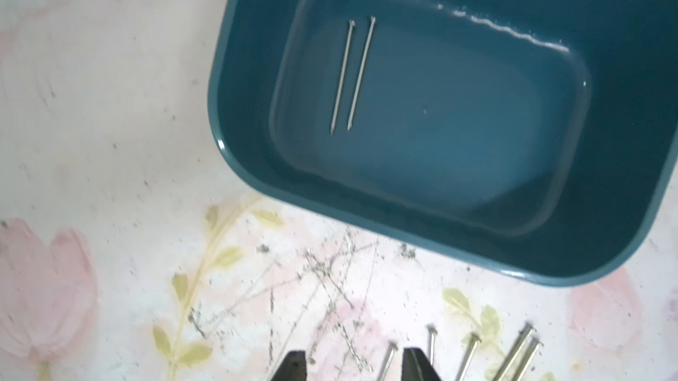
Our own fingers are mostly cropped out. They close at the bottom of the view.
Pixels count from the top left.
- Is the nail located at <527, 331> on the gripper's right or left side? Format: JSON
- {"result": "right"}
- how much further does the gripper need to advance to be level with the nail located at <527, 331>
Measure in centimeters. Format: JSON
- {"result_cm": 9.5}
